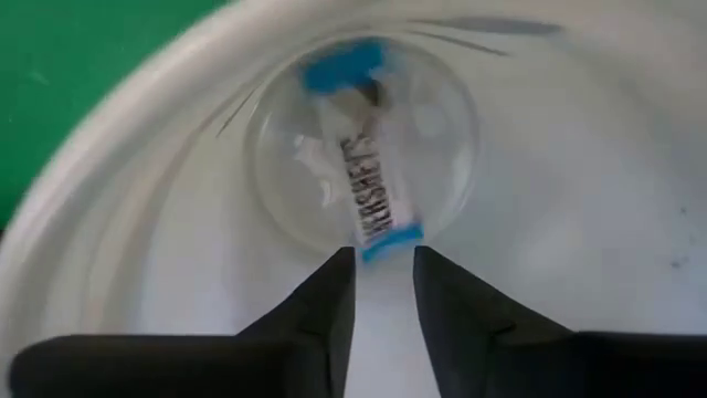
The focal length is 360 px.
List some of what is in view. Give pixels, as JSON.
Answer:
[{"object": "white-and-blue candy bar", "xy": [370, 192]}]

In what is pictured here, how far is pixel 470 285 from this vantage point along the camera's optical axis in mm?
77

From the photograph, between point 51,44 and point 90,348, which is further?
point 51,44

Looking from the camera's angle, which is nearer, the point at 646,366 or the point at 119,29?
the point at 646,366

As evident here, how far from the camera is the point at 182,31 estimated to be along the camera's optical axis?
0.423 feet

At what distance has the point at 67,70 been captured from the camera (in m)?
0.130

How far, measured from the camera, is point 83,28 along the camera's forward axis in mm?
125

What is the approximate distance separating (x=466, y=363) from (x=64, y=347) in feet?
0.207

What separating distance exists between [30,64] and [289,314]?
141 millimetres

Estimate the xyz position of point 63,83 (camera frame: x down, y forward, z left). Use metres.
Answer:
(-0.044, 0.132, 0.109)

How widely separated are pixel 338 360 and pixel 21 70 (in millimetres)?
152

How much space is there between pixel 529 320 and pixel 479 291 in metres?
0.013

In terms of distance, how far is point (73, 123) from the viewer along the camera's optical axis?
0.457ft

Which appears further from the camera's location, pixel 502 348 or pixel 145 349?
pixel 502 348

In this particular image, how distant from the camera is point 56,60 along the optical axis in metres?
0.128

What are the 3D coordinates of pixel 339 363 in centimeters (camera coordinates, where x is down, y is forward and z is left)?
(3.3, 7.3, 0.3)

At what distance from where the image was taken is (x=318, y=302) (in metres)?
0.070

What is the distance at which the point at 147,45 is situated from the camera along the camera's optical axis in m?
0.130
